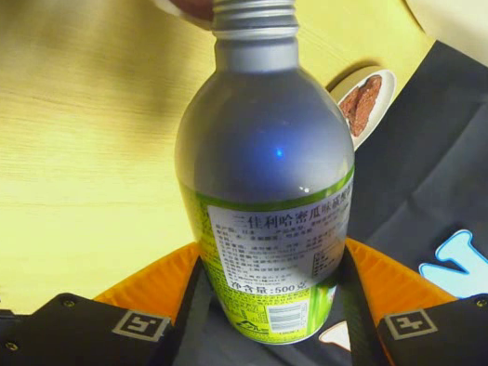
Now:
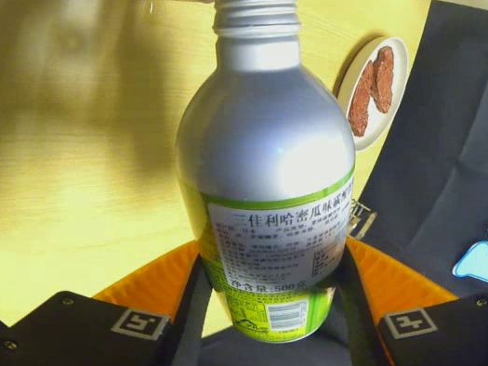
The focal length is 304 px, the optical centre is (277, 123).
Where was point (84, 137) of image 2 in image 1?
[63, 106]
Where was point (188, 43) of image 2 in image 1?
[188, 37]
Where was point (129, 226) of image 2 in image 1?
[83, 193]
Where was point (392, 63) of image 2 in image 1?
[377, 92]
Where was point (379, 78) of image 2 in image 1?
[360, 104]
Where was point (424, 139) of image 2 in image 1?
[384, 168]
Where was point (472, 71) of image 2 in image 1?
[453, 116]
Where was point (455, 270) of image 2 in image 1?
hidden
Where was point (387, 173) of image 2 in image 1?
hidden
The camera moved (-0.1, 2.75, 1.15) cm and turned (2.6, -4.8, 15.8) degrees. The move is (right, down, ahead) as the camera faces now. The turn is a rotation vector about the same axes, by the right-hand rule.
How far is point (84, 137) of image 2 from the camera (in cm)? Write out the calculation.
Match in image 1: (63, 106)
Lens distortion: too large to triangulate
Depth by eye ≈ 21.3 cm
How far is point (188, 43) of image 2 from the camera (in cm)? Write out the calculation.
Match in image 1: (188, 37)
Lens distortion: too large to triangulate
Depth by eye ≈ 24.6 cm
